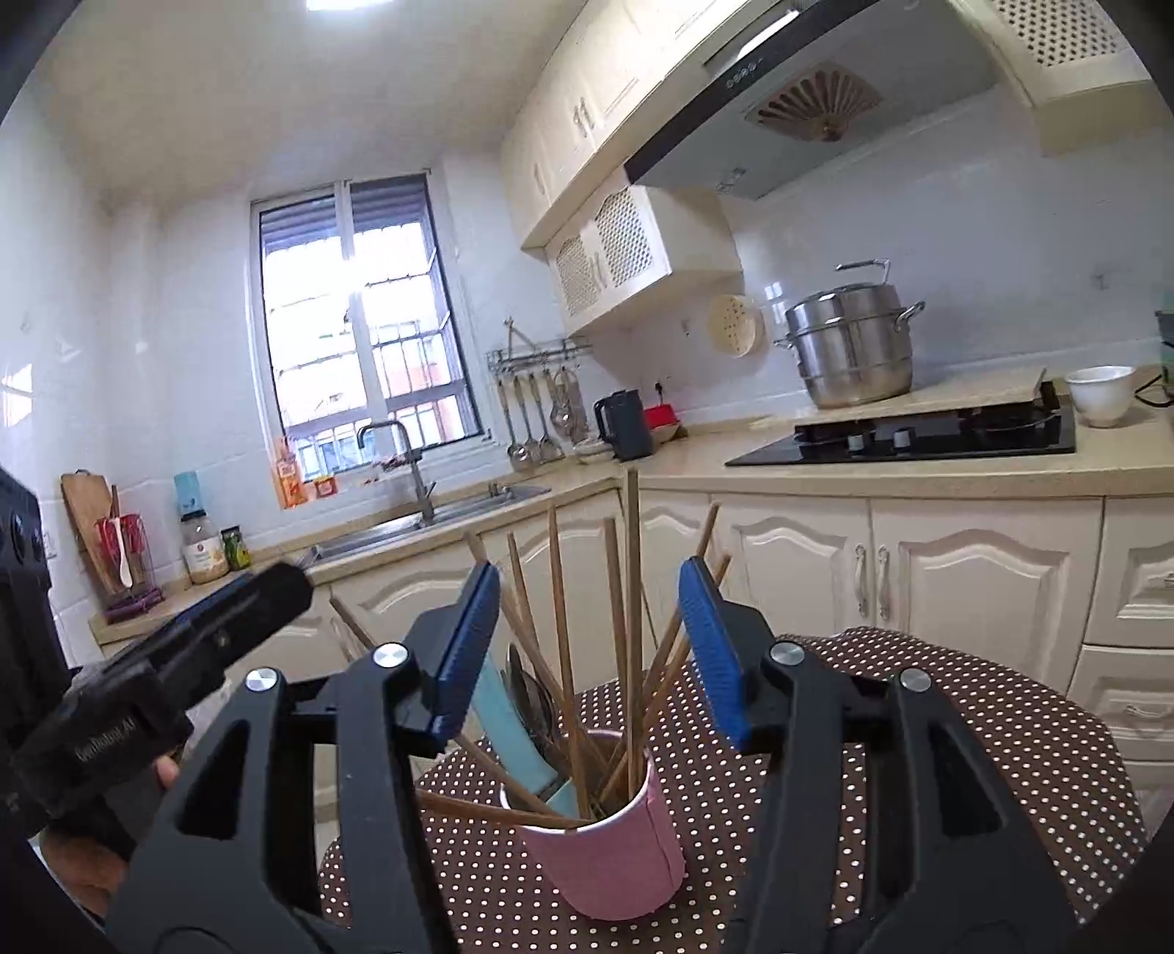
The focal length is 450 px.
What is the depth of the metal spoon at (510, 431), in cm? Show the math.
Actual span ≈ 31.1 cm
Edge pixels: (499, 396), (523, 470)
Span in the image = sqrt((523 - 499)^2 + (470 - 396)^2) = 78 px
Depth = focal length * actual span / span in the image = 450 * 31.1 / 78 = 179.4 cm
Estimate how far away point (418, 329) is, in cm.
177.6
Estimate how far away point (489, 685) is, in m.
0.214
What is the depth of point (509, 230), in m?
1.816
